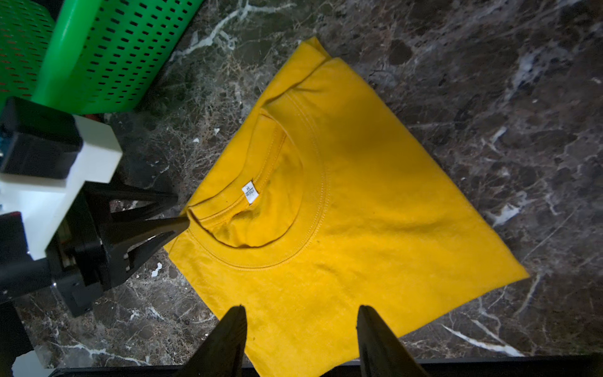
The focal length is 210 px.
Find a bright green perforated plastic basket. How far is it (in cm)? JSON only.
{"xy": [111, 42], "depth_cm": 16.7}
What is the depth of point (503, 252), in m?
0.148
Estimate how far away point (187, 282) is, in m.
0.270
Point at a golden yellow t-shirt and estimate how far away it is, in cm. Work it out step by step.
Location: (359, 228)
Endpoints: (235, 135), (403, 334)
Apparent size = sqrt((403 - 235)^2 + (334 - 135)^2) = 260 px
Actual size: about 22.2 cm
Distance = focal length * actual size / apparent size = 210 * 22.2 / 260 = 17.9 cm
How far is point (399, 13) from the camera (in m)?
0.152
